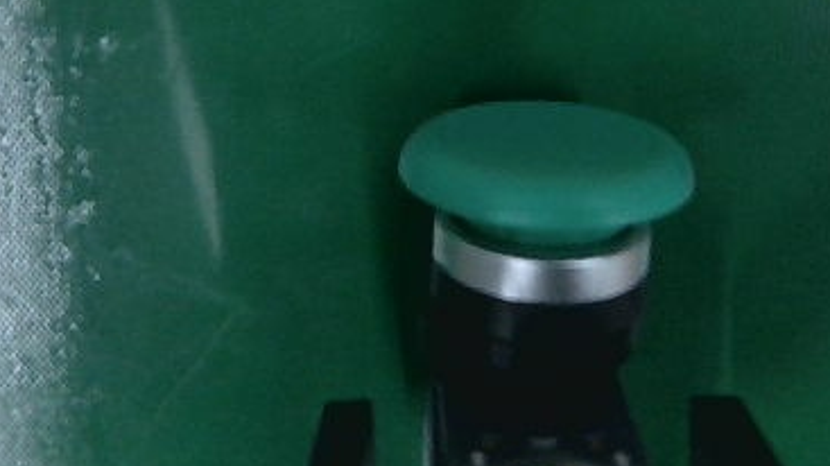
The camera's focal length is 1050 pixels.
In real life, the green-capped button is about 4.1 cm long.
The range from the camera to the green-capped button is 14.3 cm.
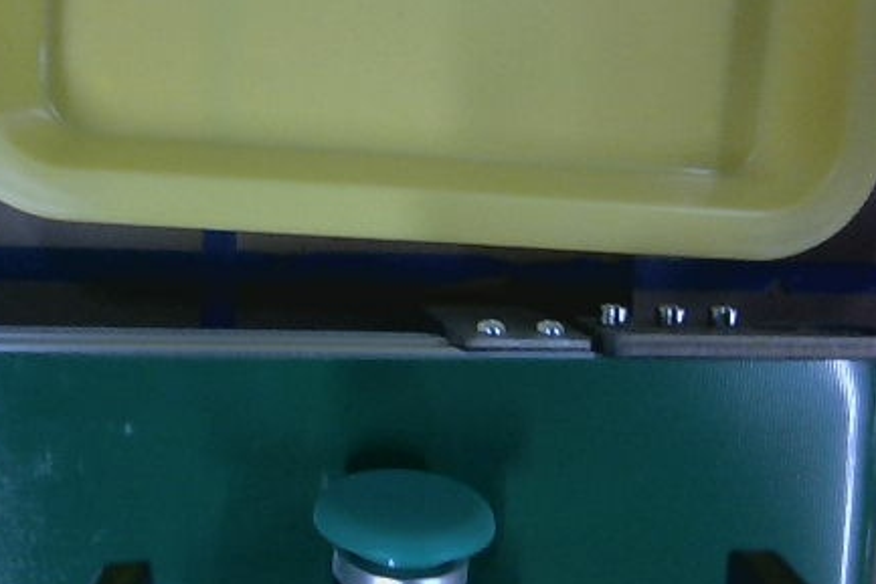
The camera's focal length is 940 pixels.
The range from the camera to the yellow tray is 28.1 cm.
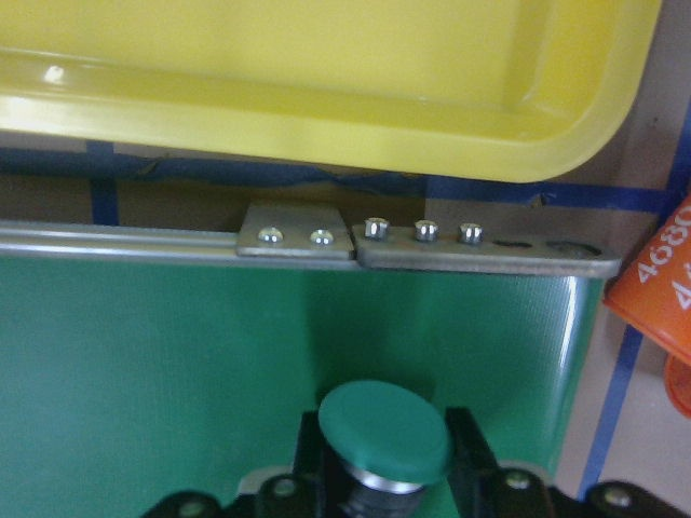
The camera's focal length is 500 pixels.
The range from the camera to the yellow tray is 19.3 cm.
